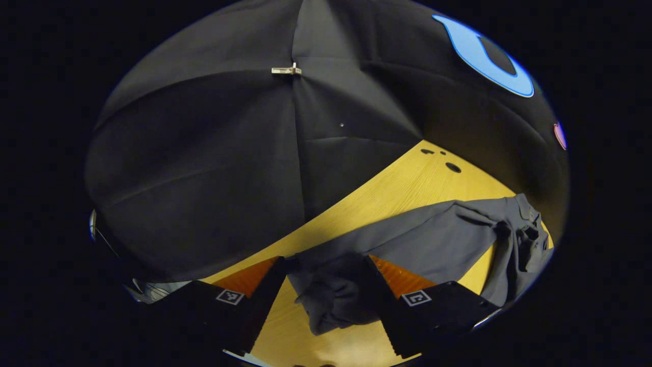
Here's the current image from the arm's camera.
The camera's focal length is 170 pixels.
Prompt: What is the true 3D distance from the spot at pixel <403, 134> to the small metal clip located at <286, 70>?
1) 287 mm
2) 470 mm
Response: 2

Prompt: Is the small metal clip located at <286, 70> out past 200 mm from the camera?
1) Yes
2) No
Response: 1

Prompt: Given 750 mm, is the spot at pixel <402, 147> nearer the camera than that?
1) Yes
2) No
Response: 1

